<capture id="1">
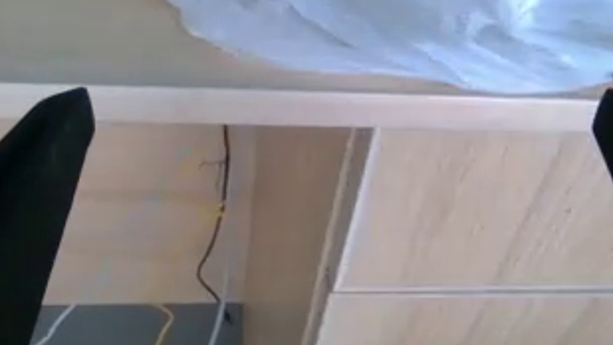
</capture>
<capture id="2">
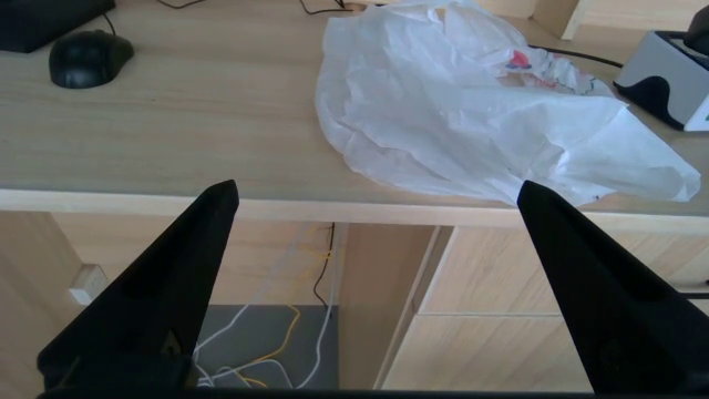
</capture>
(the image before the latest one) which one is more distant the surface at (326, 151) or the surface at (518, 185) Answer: The surface at (326, 151).
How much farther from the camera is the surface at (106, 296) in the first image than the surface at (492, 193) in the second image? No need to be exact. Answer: 38 inches.
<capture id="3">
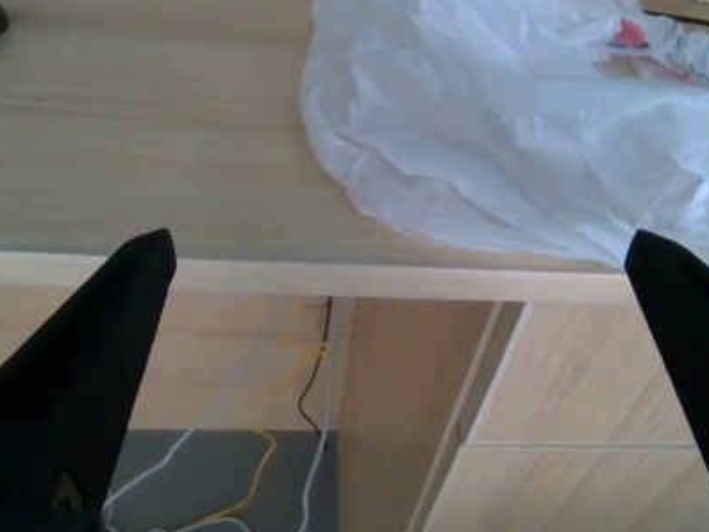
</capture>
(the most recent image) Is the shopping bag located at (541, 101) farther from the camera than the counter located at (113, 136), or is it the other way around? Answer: The counter.
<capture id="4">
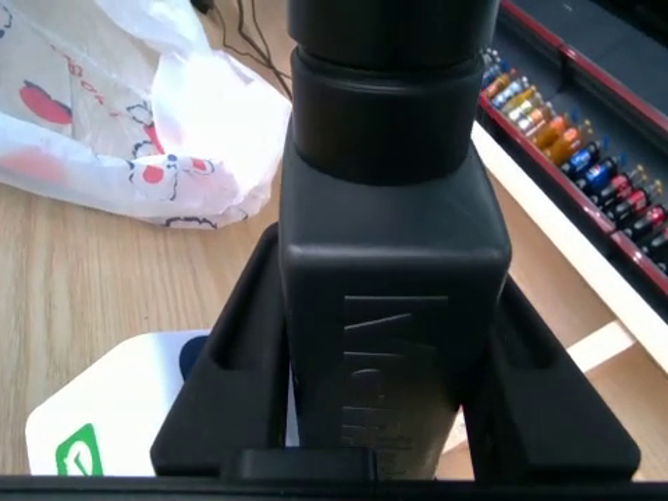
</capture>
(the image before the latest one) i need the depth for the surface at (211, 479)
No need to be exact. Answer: 46 inches.
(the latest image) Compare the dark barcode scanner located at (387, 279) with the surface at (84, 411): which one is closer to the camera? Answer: The dark barcode scanner located at (387, 279).
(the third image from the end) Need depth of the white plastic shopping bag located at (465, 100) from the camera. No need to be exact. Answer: 8 inches.
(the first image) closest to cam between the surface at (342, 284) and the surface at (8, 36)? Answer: The surface at (8, 36).
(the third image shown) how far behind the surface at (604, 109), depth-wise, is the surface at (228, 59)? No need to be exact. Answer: 8 inches.
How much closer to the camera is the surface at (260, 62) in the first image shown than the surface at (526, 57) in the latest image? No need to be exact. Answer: 71 inches.
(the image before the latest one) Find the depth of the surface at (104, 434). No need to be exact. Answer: 4 inches.
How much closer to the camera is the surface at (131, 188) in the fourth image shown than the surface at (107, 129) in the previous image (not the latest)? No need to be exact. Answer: 4 inches.
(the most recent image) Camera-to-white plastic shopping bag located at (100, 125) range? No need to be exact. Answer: 11 inches.
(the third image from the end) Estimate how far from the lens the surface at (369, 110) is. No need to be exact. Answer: 12 inches.
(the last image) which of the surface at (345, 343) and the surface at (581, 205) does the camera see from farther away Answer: The surface at (581, 205).
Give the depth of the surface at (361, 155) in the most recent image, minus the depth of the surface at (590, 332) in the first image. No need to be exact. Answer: -16 inches.
